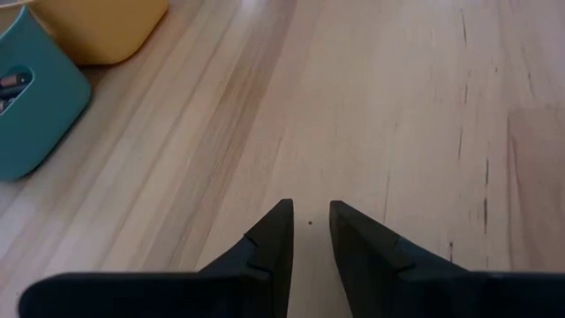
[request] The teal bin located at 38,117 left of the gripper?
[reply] yes
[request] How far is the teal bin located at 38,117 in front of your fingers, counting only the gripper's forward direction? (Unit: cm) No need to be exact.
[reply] 7 centimetres
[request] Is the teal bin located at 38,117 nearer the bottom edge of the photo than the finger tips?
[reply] no
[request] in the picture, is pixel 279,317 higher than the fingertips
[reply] no
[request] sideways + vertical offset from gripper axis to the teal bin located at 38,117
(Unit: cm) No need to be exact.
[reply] 16 centimetres left; 2 centimetres up
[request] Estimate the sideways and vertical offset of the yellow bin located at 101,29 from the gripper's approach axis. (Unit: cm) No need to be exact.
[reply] 14 centimetres left; 7 centimetres up
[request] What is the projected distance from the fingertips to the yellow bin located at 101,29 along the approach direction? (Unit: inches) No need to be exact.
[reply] 5 inches
